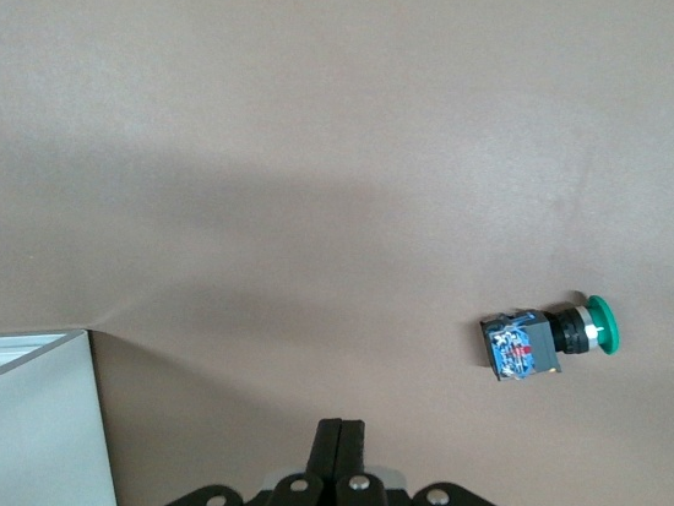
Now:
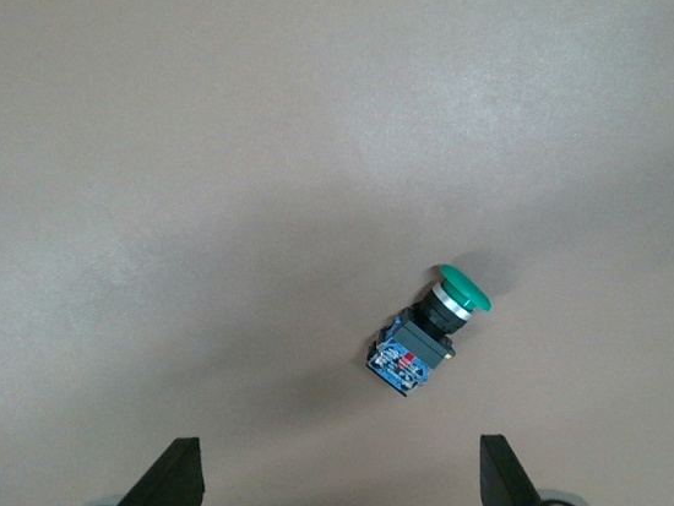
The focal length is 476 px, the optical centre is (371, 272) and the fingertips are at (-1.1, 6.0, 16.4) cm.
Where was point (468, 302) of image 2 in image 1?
[608, 336]
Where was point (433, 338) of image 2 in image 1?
[554, 347]
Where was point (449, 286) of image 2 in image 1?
[598, 314]
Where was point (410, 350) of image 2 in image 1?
[531, 345]
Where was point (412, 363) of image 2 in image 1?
[524, 356]
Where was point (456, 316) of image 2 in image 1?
[587, 342]
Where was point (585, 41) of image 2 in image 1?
out of view
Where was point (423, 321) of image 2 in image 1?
[556, 329]
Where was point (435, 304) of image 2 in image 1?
[576, 322]
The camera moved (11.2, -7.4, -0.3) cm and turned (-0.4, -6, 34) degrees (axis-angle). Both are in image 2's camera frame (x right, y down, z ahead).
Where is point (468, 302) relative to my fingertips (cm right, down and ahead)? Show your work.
In image 1: (608, 336)
Lens distortion: small
Corrected for the turn = (608, 336) rotated by (0.4, 6, -34) degrees = (665, 169)
Shift in x = 665 − 468 = 197 px
Pixels from centre = 665 − 371 = 294 px
Depth = (focal length × move right − pixels from centre × move ahead) ÷ shift = (476 × 11.2 − 294 × (-0.3)) ÷ 197 = (5331.2 − (-88.2)) ÷ 197 = 5419.4 ÷ 197 = 27.5 cm
Right of the camera = (x − centre x) × depth ÷ focal length = (468 − 371) × 27.5 ÷ 476 = 5.6 cm
Down from the camera = (y − centre y) × depth ÷ focal length = (302 − 272) × 27.5 ÷ 476 = 1.7 cm
From the fingertips = (right, down, depth) − fingertips = (5.6, 1.7, 27.5) − (-1.1, 6.0, 16.4) = (6.7, -4.3, 11.1) cm
Would the fingertips close on that exact spot? no
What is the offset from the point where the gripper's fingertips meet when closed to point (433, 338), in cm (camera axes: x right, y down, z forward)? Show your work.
In image 1: (554, 347)
Lens distortion: small
Corrected for the turn = (554, 347) rotated by (0.4, 6, -34) degrees = (622, 212)
Shift in x = 622 − 433 = 189 px
Pixels from centre = 622 − 371 = 251 px
Depth = (focal length × move right − pixels from centre × move ahead) ÷ shift = (476 × 11.2 − 251 × (-0.3)) ÷ 189 = (5331.2 − (-75.3)) ÷ 189 = 5406.5 ÷ 189 = 28.6 cm
Right of the camera = (x − centre x) × depth ÷ focal length = (433 − 371) × 28.6 ÷ 476 = 3.7 cm
Down from the camera = (y − centre y) × depth ÷ focal length = (338 − 272) × 28.6 ÷ 476 = 4.0 cm
From the fingertips = (right, down, depth) − fingertips = (3.7, 4.0, 28.6) − (-1.1, 6.0, 16.4) = (4.8, -2.0, 12.2) cm
Would the fingertips close on that exact spot? no
